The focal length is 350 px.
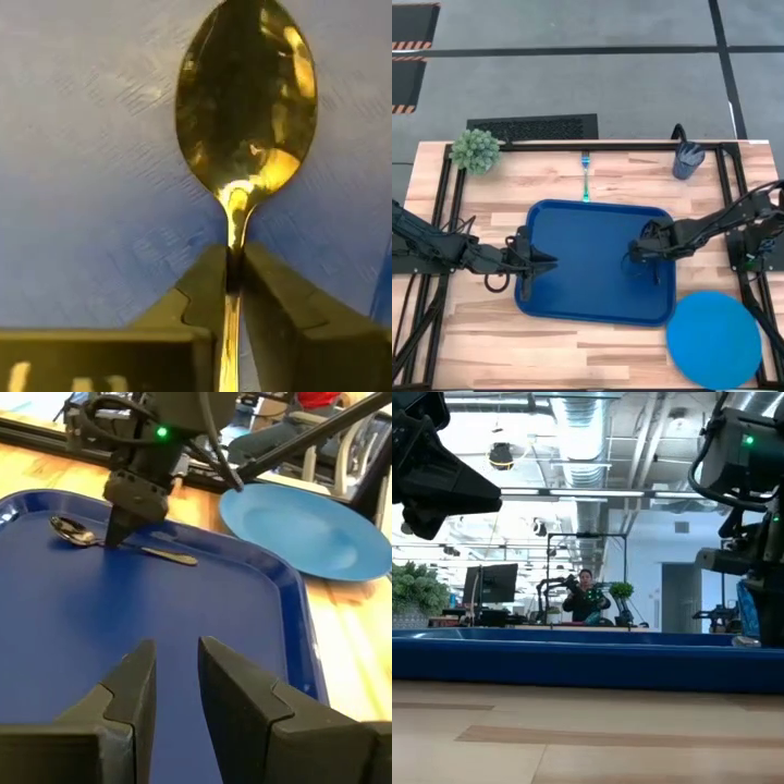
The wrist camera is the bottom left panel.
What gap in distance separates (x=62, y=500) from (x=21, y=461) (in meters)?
0.189

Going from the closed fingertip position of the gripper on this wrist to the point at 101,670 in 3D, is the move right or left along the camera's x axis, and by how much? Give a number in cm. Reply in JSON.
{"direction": "left", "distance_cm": 6.5}

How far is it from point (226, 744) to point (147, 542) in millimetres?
355

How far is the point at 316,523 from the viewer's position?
58.6cm

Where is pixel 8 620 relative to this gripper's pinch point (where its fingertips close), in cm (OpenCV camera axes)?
(-14.7, 0.6, 16.0)

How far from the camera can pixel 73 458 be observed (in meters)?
0.580

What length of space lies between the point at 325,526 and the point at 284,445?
14.0 centimetres

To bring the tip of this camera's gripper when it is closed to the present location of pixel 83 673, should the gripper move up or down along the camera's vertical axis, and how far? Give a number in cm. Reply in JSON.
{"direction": "down", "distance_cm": 4.3}

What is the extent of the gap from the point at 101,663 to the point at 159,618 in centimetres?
7.7

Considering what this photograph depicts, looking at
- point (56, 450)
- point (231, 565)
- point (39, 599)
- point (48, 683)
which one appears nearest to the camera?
point (48, 683)

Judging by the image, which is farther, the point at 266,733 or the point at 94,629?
the point at 94,629

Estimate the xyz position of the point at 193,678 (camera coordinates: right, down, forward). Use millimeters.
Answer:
(-3, 71, 280)

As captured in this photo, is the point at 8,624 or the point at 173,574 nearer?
the point at 8,624

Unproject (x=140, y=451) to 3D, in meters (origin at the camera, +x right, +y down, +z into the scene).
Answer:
(-0.050, -0.123, 0.315)

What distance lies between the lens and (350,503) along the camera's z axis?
25.19 inches

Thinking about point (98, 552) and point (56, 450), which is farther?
point (56, 450)

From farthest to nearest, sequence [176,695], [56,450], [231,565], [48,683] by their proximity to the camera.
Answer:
[56,450]
[231,565]
[176,695]
[48,683]

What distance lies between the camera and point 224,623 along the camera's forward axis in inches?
13.52

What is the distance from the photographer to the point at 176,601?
0.349 meters

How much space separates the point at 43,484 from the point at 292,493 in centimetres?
39.3

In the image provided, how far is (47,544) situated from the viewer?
366 millimetres

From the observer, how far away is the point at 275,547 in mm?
495

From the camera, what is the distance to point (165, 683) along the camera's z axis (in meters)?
0.268

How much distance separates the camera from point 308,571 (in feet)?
1.500

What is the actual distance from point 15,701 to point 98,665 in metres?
0.065

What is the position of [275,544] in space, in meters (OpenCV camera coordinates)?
(0.106, -0.058, 0.503)

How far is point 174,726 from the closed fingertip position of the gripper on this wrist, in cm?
15.2
